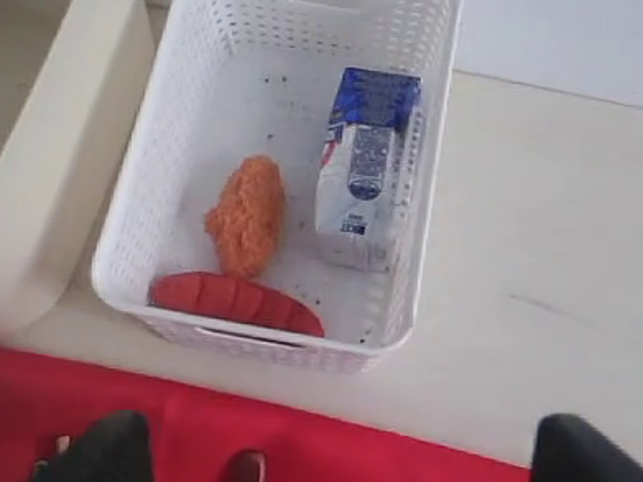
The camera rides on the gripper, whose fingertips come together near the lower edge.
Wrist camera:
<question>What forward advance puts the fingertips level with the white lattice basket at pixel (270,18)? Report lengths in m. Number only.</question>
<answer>0.397</answer>
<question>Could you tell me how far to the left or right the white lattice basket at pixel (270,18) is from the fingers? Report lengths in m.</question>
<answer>0.037 left</answer>
